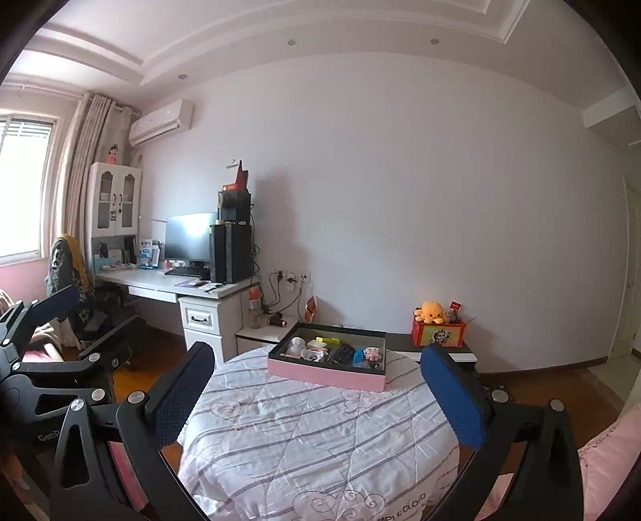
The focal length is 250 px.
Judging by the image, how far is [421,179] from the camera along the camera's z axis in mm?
1433

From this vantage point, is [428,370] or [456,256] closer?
[428,370]

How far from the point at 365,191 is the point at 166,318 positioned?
2.069 meters

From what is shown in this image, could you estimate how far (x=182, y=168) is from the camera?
1813 mm

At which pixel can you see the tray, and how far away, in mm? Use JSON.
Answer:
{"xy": [327, 371], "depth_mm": 523}

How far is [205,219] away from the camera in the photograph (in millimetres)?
1625

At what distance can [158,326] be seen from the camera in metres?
2.104

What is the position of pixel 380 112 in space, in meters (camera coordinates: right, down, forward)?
(0.461, -1.139, 1.422)

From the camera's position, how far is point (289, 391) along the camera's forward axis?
497 millimetres

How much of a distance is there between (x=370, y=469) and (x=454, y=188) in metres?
1.642

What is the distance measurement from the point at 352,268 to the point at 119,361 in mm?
1552

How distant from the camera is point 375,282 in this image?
158.0cm

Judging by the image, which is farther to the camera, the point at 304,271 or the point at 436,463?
the point at 304,271

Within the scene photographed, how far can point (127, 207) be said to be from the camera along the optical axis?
1.834 meters

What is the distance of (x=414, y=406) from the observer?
431 millimetres

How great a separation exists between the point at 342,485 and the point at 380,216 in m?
1.487

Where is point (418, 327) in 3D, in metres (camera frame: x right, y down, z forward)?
(0.614, 0.313, 1.358)

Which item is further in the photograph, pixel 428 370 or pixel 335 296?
pixel 335 296
